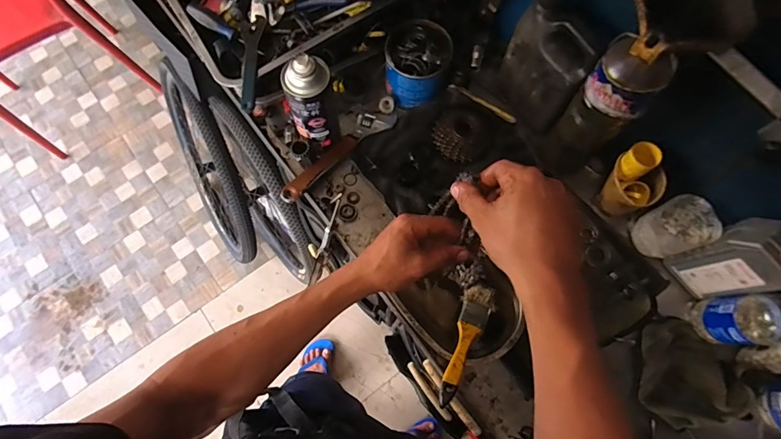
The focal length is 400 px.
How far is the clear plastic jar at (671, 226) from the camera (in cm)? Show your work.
Edge pixels: (631, 241), (716, 213)
Real size parallel to the image plane ≈ 12.6 cm
Size in the image = √((716 − 631)² + (241 − 213)²) = 89 px
Distance = focal length × real size ÷ size in the image = 400 × 12.6 ÷ 89 = 56.6 cm
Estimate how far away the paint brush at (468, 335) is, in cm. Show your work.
Edge pixels: (478, 284), (446, 406)
Real size parallel to the image plane ≈ 17.1 cm
Size in the image = √((478 − 446)² + (406 − 284)²) = 126 px
Distance = focal length × real size ÷ size in the image = 400 × 17.1 ÷ 126 = 54.3 cm
